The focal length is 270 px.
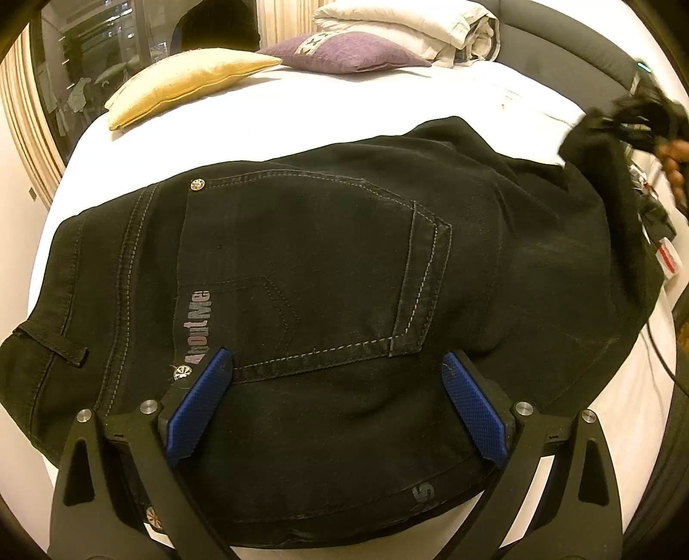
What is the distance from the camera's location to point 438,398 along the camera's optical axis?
104mm

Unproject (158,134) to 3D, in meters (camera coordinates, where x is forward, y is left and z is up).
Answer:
(0.330, 0.309, 0.248)

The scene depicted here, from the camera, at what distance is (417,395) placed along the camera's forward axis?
107mm

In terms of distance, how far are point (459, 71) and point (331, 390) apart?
1451mm

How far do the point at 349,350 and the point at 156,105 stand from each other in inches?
24.26

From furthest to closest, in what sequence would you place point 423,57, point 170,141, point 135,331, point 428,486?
point 423,57 → point 170,141 → point 135,331 → point 428,486

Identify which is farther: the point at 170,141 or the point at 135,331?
the point at 170,141

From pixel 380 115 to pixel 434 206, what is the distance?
28.1 centimetres

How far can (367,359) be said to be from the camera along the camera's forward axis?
114mm

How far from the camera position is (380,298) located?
127mm

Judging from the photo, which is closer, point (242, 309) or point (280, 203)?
point (242, 309)

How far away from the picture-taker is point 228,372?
10.4cm

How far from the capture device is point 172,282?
12.7 cm

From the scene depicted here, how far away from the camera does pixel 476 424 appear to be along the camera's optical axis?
0.241 feet

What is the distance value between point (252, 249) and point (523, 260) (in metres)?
0.17

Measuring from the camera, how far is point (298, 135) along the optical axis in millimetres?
284

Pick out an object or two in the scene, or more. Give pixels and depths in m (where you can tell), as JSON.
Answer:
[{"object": "white bed", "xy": [344, 112], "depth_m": 0.346}, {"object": "cable", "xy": [660, 356]}, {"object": "folded duvet", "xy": [409, 21]}, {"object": "grey headboard", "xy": [581, 47]}, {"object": "purple cushion", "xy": [344, 52], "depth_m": 0.485}, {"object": "yellow cushion", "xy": [184, 81], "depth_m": 0.386}]

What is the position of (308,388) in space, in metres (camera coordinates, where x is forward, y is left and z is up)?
(0.108, 0.013, -0.048)
